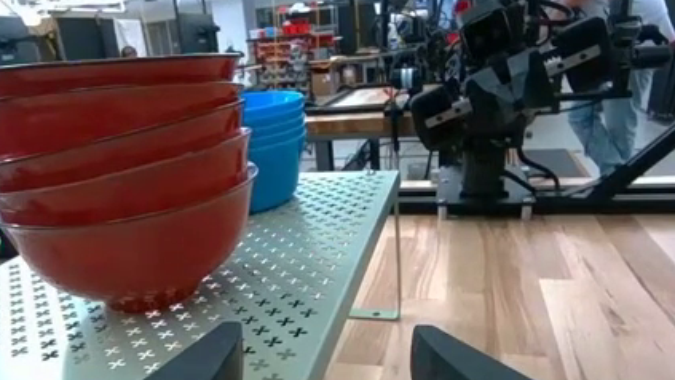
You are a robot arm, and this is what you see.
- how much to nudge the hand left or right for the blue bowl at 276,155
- Left: 1.9 centimeters.
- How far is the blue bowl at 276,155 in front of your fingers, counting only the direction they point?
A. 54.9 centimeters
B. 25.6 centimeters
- B.
